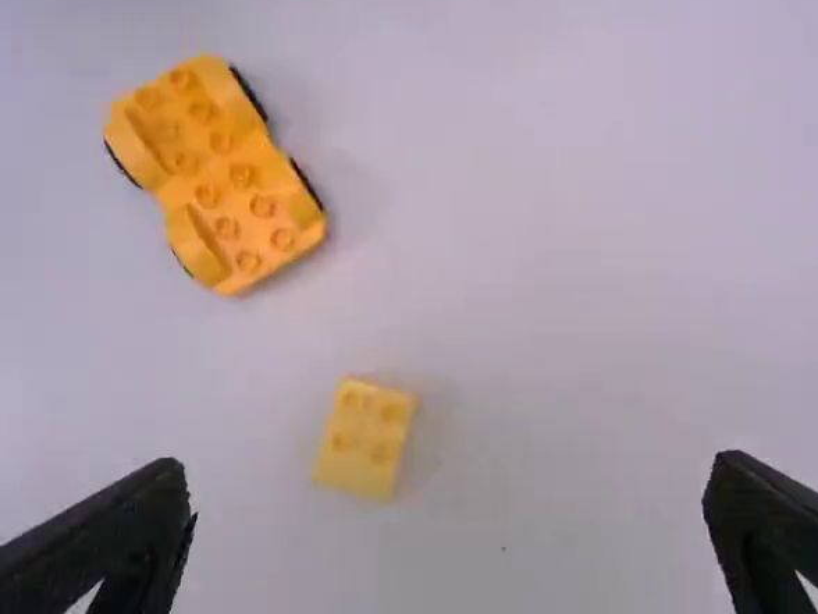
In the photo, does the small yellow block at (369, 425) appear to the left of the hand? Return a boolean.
True

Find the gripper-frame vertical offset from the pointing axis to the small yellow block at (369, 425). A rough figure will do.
70 mm down.

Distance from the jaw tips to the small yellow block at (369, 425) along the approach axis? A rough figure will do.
Around 99 mm.

